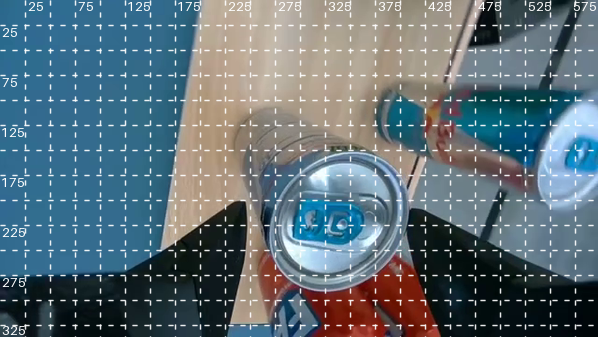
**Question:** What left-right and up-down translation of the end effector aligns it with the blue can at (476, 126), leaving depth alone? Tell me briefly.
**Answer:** Just 3.0 inches right and 0.9 inches up.

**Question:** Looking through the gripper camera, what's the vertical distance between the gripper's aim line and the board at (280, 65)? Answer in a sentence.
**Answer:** Offset is 2.0 inches up.

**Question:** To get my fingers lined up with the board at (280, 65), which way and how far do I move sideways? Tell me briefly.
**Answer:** 1.0 inches left.

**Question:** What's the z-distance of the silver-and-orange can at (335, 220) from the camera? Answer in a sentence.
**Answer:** Its depth is about 4.0 inches.

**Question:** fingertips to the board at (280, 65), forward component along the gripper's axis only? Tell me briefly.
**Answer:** Roughly 4.9 inches ahead of the tips.

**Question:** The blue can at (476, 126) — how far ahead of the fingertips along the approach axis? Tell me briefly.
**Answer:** 2.1 inches.

